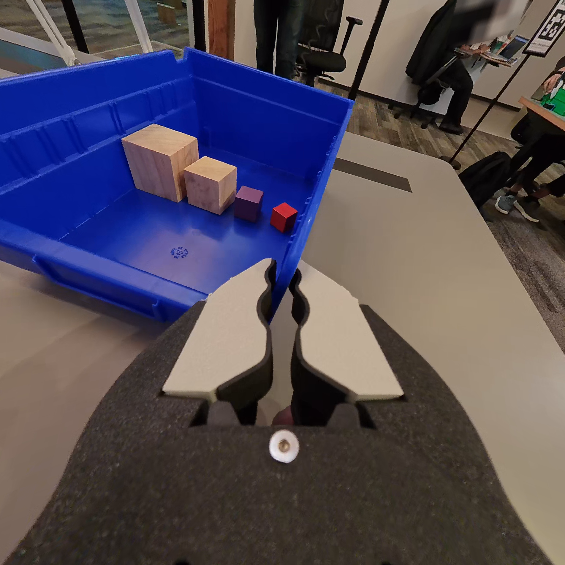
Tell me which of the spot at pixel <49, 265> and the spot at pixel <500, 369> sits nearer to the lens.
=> The spot at pixel <49, 265>.
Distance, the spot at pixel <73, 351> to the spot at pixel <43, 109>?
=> 6.9in.
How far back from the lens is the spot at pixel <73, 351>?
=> 6.2in.
